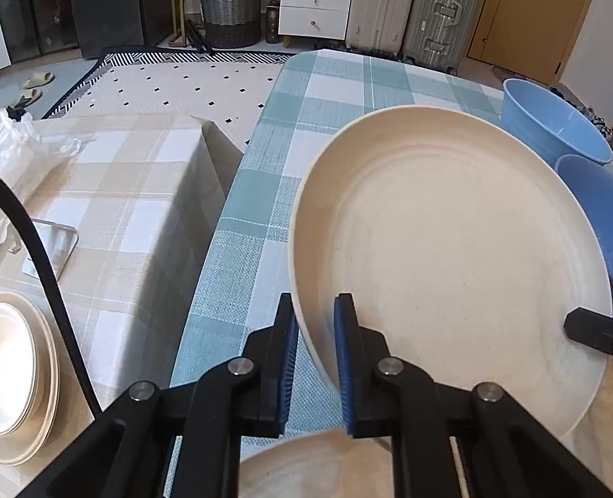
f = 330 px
Depth estimate for the spot at pixel (331, 433), please. [mm] -> 179
depth of the spot at pixel (422, 234)
[mm] -> 185
Which of the spot at pixel (285, 444) or the spot at pixel (127, 42) is the shorter distance from the camera? -> spot at pixel (285, 444)
Is the spot at pixel (227, 310) further back in the scene than the spot at pixel (134, 364)? Reply YES or NO. -> NO
Tell me the distance from the viewpoint to the spot at pixel (279, 60). [mm] -> 1651
